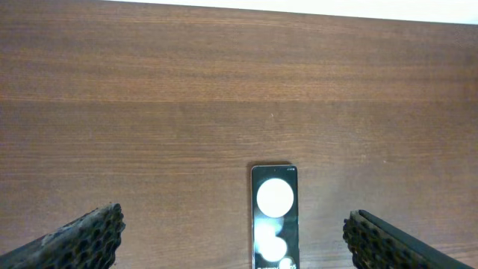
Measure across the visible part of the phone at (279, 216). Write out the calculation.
Actual size ~ 7.0 cm
Edges: (252, 217), (297, 216)
Size in pixels = sqrt((297 - 252)**2 + (217 - 216)**2) = 45 px
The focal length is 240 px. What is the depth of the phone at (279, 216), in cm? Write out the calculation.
Depth = focal length * actual size / size in pixels = 240 * 7.0 / 45 = 37.3 cm
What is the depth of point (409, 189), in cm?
41.0
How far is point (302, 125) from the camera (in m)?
0.39
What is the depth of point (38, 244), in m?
0.06
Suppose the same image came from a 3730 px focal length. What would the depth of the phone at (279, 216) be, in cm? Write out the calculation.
Depth = focal length * actual size / size in pixels = 3730 * 7.0 / 45 = 580.2 cm
